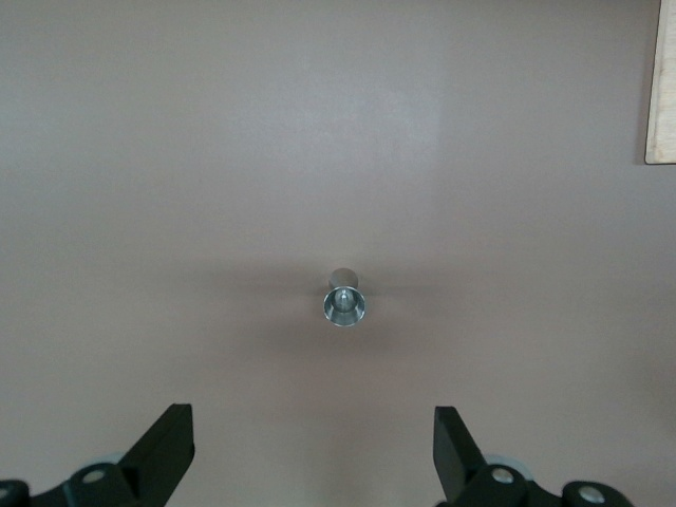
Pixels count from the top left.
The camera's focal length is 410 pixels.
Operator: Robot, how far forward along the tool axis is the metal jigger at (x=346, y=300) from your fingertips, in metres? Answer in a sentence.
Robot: Along the gripper's pointing direction, the metal jigger at (x=346, y=300) lies ahead of the fingertips by 0.324 metres.
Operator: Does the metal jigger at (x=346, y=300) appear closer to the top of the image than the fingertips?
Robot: Yes.
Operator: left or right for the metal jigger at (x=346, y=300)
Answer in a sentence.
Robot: The lateral correction needed for the metal jigger at (x=346, y=300) is to the right.
